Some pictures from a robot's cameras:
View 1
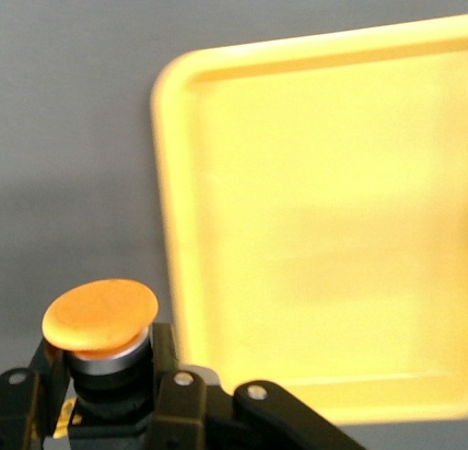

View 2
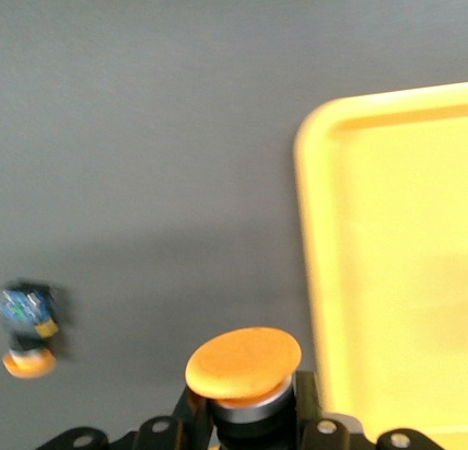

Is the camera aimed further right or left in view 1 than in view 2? right
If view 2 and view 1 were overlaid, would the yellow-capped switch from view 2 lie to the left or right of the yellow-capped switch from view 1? right
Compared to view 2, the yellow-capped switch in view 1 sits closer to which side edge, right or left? left
